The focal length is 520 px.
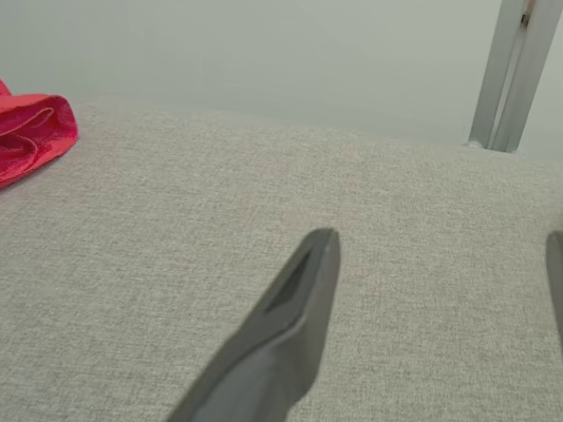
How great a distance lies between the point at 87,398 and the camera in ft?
0.73

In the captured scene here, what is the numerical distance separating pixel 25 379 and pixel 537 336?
8.76 inches

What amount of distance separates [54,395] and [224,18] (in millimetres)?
593

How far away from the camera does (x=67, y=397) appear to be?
0.22m

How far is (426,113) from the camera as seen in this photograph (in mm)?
731

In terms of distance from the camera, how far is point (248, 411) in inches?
2.83

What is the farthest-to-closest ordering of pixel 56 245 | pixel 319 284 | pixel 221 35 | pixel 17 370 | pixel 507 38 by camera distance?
1. pixel 221 35
2. pixel 507 38
3. pixel 56 245
4. pixel 17 370
5. pixel 319 284

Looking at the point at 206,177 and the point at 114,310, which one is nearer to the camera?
the point at 114,310

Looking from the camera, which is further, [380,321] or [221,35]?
[221,35]

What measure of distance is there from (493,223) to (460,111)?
44.6cm

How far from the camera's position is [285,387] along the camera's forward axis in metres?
0.08

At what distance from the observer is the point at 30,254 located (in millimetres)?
293

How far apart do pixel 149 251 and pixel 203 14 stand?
0.51 metres

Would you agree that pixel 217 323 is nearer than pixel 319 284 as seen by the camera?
No

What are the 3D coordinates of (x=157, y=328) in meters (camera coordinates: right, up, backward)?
(-0.052, -0.052, -0.249)

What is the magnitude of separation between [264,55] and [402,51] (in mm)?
188

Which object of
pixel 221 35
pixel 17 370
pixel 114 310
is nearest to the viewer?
pixel 17 370

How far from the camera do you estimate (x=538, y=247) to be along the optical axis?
29.6 centimetres

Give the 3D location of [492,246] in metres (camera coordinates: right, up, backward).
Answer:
(0.127, -0.021, -0.297)

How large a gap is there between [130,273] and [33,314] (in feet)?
0.14

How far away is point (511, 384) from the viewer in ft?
0.70

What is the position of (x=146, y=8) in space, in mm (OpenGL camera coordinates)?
(-168, 262, -735)

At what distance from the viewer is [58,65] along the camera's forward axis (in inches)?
31.65
